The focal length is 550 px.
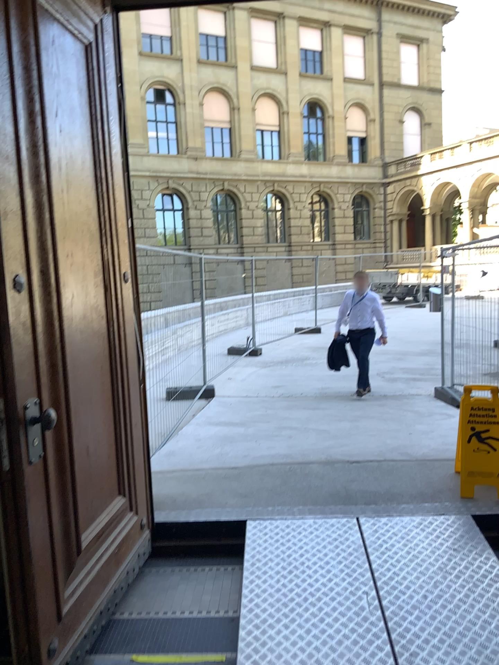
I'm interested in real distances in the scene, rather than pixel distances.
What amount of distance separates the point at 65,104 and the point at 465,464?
8.92ft

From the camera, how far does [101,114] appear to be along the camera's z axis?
2.46 metres

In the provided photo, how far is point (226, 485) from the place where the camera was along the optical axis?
11.8 feet

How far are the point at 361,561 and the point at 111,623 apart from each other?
3.84ft

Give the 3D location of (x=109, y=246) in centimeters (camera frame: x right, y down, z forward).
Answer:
(-65, -37, 258)

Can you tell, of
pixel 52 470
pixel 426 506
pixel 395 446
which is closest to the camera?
pixel 52 470

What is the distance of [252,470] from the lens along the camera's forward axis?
12.7ft

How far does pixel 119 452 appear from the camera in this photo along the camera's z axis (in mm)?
2691

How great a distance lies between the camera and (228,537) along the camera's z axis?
10.0ft

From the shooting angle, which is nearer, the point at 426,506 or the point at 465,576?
the point at 465,576

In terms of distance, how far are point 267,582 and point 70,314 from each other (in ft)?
4.90

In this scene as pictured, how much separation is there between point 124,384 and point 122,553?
79 centimetres

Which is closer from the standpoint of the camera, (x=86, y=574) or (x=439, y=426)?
(x=86, y=574)

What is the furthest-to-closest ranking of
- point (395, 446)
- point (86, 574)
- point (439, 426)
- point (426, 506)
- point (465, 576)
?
1. point (439, 426)
2. point (395, 446)
3. point (426, 506)
4. point (465, 576)
5. point (86, 574)

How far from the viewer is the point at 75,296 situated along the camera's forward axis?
220 centimetres

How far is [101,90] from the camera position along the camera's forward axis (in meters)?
2.47

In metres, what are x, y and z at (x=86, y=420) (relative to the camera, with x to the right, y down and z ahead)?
(-0.67, 0.39, 2.26)

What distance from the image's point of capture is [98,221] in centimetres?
245

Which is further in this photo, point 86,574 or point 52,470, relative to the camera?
point 86,574

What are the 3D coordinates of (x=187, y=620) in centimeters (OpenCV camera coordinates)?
(-27, 131, 244)

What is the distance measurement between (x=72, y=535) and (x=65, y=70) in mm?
1808

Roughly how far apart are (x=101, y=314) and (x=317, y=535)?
5.16 ft

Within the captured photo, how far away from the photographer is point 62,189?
83.5 inches
